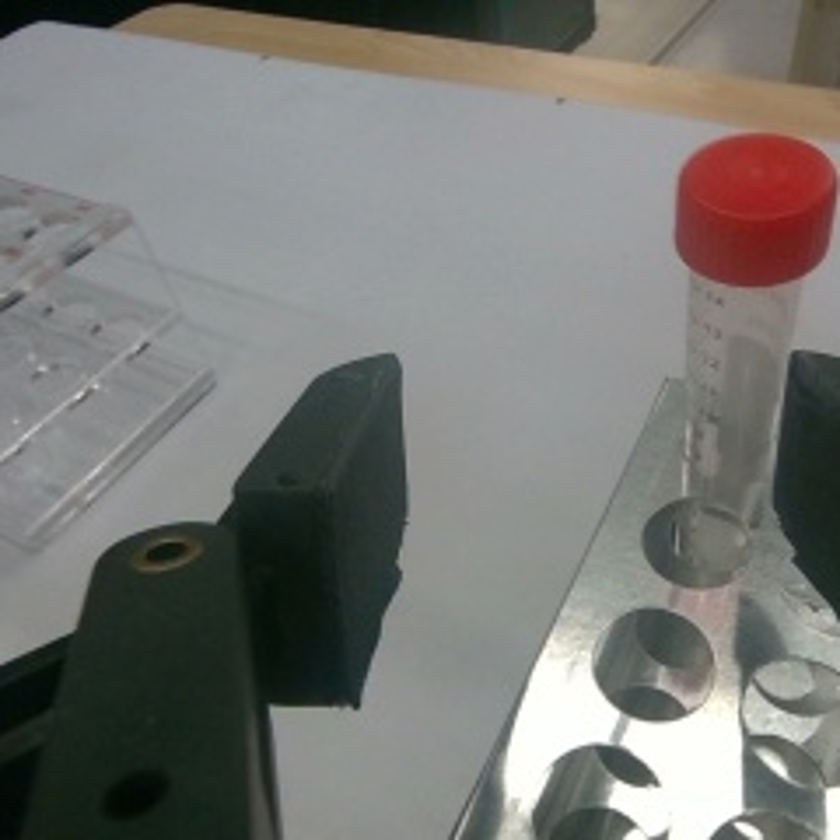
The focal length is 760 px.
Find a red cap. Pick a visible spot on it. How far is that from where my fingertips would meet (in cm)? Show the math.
Where the fingertips would meet: at (598, 464), depth: about 11.2 cm
Red cap: at (757, 183), depth: about 9.8 cm
Ahead = object depth - fingertip depth = 9.8 - 11.2 = -1.4 cm
Right of the fingertips: about 2.0 cm
Down from the fingertips: about -3.7 cm
Distance = sqrt(ahead^2 + right^2 + down^2) = sqrt((-1.4)^2 + 2.0^2 + (-3.7)^2) = 4.4 cm
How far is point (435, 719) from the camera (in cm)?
18.7
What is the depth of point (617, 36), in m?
2.194
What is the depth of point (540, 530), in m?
0.223
